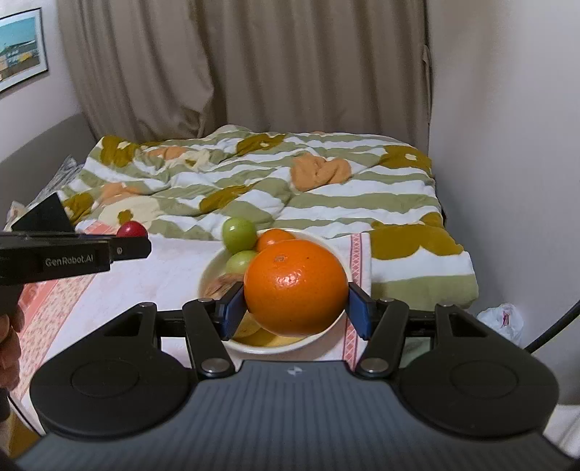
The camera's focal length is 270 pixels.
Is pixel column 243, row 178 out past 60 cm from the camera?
yep

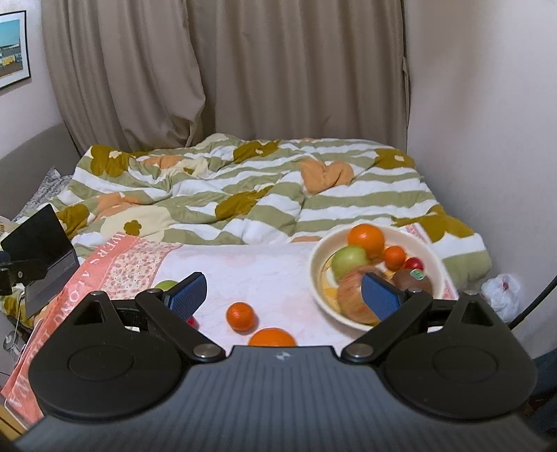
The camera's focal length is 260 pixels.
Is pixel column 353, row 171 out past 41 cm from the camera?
yep

